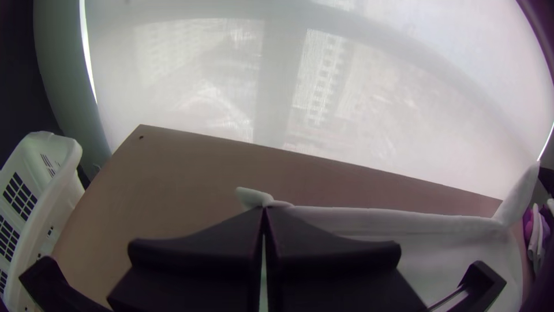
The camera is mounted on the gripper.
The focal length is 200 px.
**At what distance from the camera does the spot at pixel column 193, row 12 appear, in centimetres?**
28 centimetres

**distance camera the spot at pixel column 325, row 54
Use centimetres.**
32 centimetres

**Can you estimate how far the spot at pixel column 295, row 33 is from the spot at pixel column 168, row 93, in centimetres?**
31 centimetres

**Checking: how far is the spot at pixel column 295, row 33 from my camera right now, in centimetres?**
30 centimetres

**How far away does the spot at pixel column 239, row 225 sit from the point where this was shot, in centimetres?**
7 centimetres

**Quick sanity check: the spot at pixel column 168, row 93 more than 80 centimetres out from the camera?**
No

